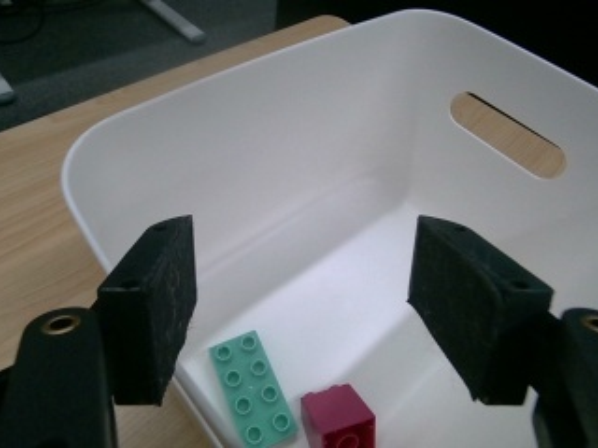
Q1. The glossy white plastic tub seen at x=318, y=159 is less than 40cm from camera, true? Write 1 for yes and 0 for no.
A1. 1

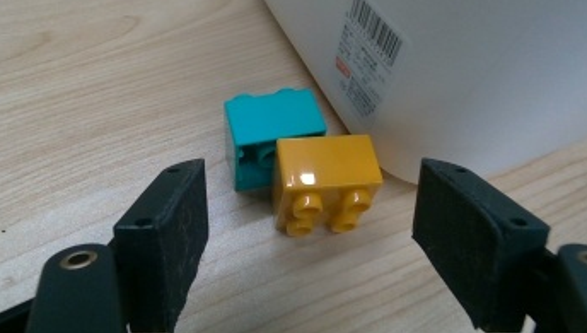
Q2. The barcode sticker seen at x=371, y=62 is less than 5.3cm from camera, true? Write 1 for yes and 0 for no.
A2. 0

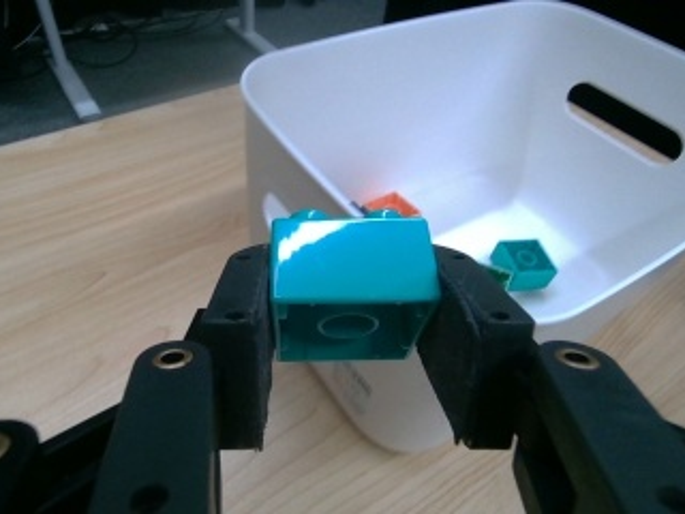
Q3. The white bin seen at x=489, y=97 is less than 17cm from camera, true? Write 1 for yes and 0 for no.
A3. 0

